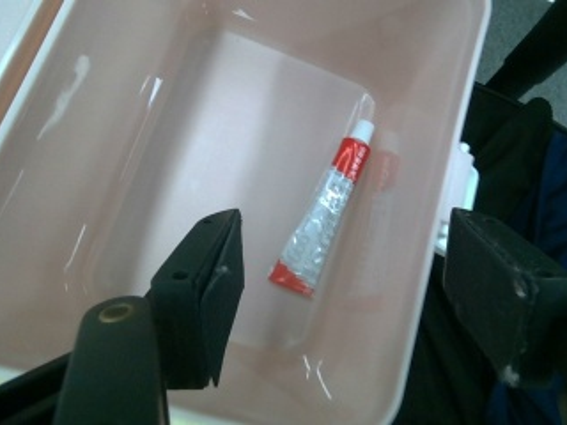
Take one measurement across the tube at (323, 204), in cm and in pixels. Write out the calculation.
Actual span: about 12.1 cm
Edge pixels: (290, 287), (355, 126)
Span in pixels = sqrt((355 - 290)^2 + (287 - 126)^2) = 174 px
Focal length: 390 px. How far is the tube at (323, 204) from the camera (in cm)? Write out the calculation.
Depth = focal length * actual span / span in pixels = 390 * 12.1 / 174 = 27.1 cm
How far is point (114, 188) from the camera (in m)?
0.244
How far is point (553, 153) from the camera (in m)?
0.378
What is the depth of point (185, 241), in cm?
8.5
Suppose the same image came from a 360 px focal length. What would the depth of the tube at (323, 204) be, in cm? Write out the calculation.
Depth = focal length * actual span / span in pixels = 360 * 12.1 / 174 = 25.0 cm
